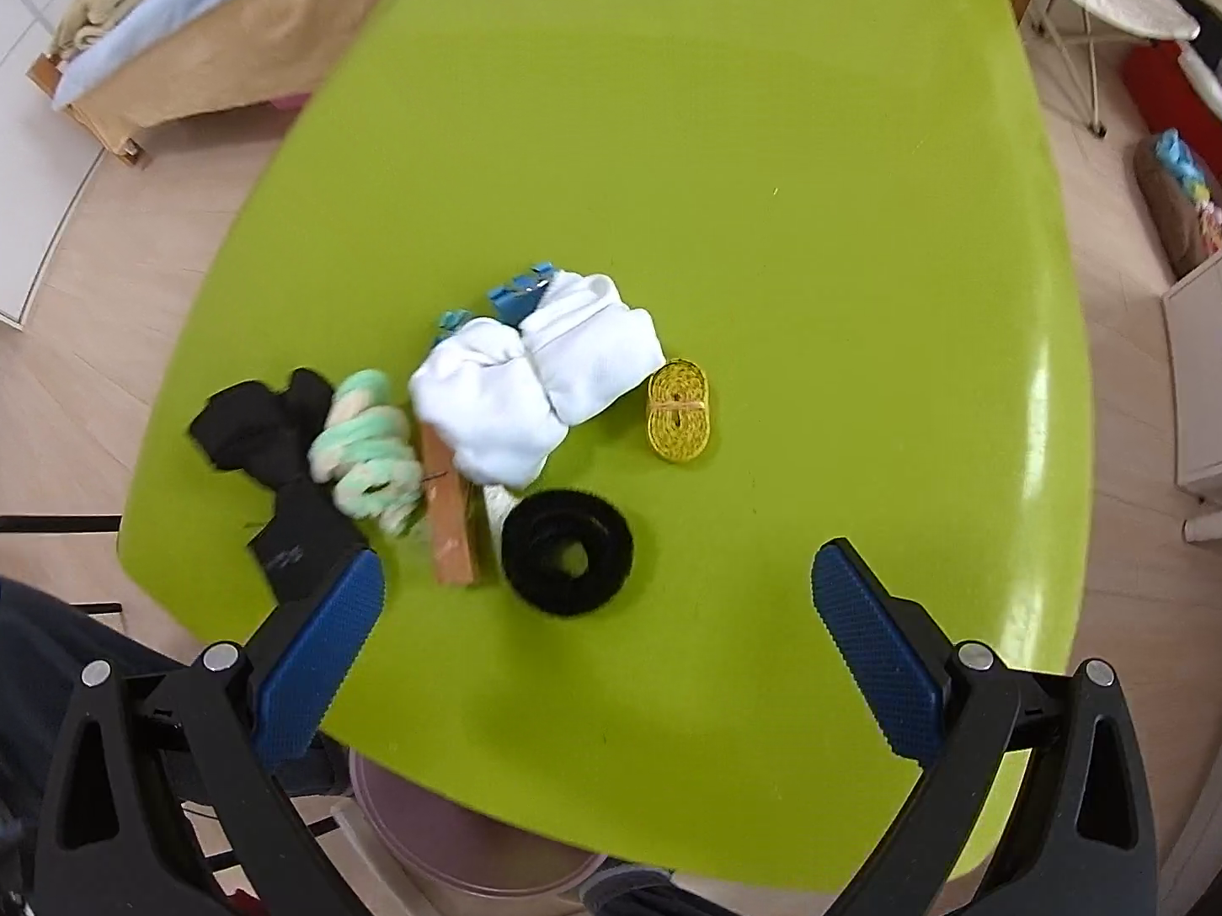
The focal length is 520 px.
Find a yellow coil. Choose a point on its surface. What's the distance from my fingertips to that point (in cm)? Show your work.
Where the fingertips would meet: pixel (598, 546), depth ≈ 12.9 cm
Yellow coil: pixel (680, 410), depth ≈ 15.1 cm
Ahead = object depth - fingertip depth = 15.1 - 12.9 = 2.2 cm
Right of the fingertips ≈ 2.4 cm
Down from the fingertips ≈ -3.5 cm
Total distance = sqrt(ahead^2 + right^2 + down^2) = sqrt(2.2^2 + 2.4^2 + (-3.5)^2) = 4.8 cm
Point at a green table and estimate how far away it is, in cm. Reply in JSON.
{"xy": [764, 153], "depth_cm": 18.8}
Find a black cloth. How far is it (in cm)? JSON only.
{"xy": [275, 448], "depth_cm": 14.8}
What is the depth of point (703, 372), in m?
0.167
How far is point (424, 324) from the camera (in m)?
0.185
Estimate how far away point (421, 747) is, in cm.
14.3
